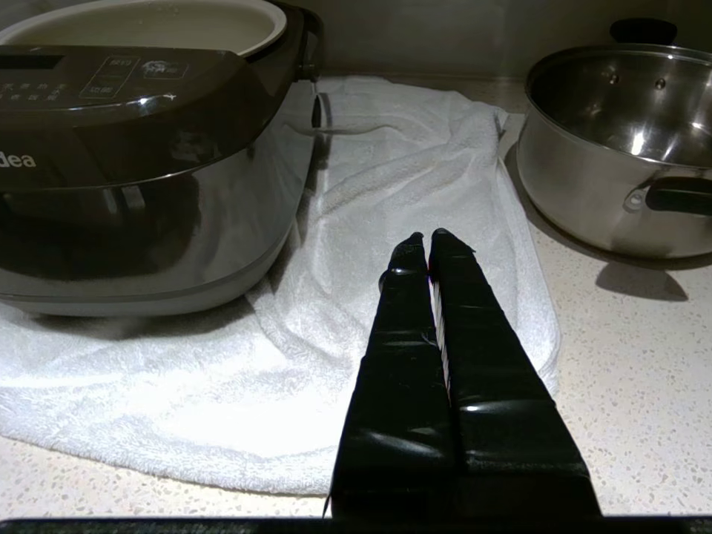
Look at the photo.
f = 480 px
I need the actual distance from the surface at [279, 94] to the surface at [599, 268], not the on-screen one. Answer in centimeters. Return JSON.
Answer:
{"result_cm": 31.9}
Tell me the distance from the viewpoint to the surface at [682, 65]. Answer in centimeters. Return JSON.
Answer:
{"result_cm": 49.2}
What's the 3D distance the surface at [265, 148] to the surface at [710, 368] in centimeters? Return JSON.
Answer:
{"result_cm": 38.0}
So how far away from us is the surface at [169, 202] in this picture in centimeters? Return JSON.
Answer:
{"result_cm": 29.5}
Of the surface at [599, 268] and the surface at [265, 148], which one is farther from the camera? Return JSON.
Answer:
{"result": "surface at [599, 268]"}
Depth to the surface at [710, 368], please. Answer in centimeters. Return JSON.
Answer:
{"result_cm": 35.7}
